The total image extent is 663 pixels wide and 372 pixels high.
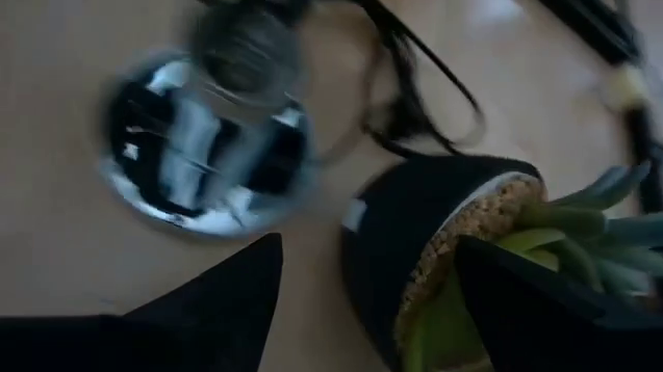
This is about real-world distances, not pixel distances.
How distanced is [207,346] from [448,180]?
0.297 feet

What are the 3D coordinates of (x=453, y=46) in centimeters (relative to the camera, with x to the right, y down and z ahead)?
(10.8, -12.4, 29.8)

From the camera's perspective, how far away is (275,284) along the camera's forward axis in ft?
0.329

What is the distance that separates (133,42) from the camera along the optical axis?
0.169 metres

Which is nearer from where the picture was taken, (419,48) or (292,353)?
(292,353)

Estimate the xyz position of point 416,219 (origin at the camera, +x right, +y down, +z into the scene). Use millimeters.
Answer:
(29, 11, 113)

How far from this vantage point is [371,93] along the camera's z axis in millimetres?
235

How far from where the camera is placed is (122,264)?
0.452ft

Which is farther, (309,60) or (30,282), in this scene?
(309,60)

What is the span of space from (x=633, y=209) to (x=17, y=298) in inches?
19.40

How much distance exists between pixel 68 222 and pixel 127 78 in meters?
0.073

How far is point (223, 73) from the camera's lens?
185mm

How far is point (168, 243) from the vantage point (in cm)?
14.8

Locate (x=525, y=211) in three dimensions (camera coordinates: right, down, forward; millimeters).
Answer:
(70, 9, 121)

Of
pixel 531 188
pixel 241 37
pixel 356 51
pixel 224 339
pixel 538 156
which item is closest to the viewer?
pixel 224 339

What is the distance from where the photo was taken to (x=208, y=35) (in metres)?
0.189

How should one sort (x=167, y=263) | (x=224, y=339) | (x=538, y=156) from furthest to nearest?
(x=538, y=156) > (x=167, y=263) > (x=224, y=339)

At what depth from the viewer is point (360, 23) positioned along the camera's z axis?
0.830 ft

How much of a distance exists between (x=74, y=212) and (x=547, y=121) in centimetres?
38.1

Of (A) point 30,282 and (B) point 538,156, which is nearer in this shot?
(A) point 30,282

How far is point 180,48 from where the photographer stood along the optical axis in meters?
0.179

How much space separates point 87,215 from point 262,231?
0.074 metres

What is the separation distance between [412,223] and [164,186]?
0.112 meters
